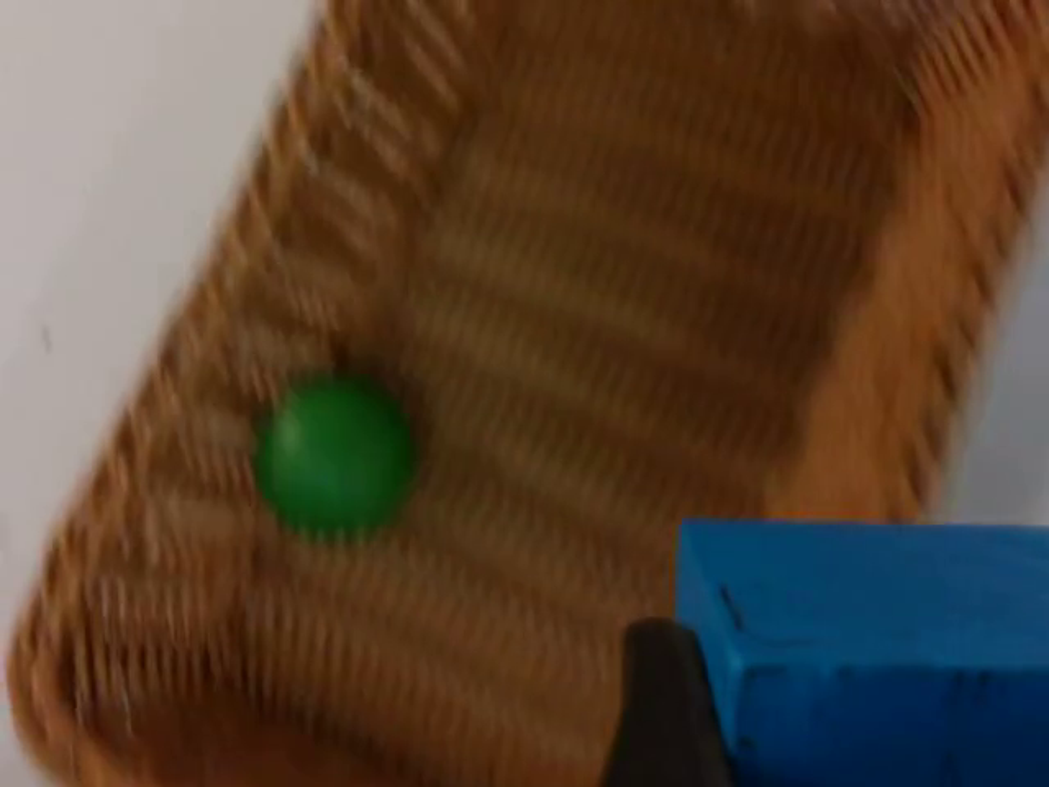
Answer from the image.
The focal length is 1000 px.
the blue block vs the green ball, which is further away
The green ball.
